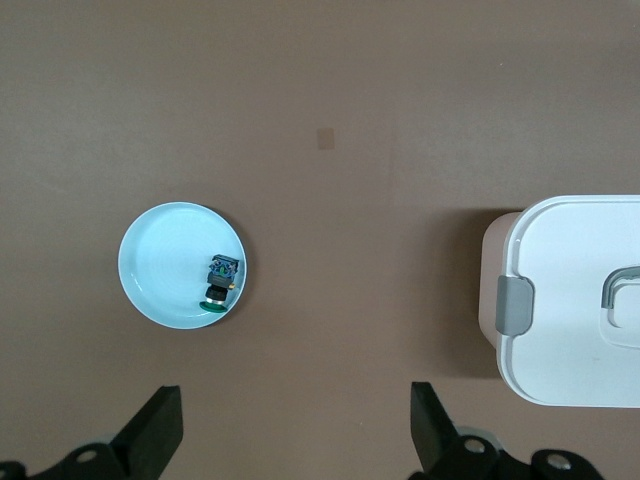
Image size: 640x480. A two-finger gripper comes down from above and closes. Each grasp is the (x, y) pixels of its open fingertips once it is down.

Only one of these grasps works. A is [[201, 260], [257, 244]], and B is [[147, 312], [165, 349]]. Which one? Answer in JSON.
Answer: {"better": "A", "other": "finger_hits_object"}

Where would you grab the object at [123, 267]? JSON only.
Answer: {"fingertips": [[199, 294], [216, 327]]}

